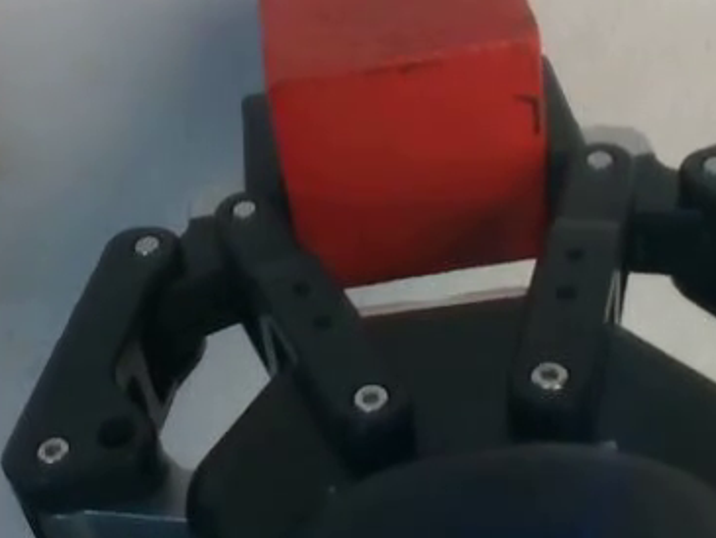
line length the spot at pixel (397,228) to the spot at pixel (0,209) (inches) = 5.9
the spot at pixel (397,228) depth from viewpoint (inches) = 8.0
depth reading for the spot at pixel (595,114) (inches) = 12.9
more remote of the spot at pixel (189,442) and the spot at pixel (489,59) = spot at pixel (189,442)
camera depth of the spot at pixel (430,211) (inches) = 8.0
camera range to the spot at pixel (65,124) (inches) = 11.9
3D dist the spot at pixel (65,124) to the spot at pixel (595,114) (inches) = 5.5
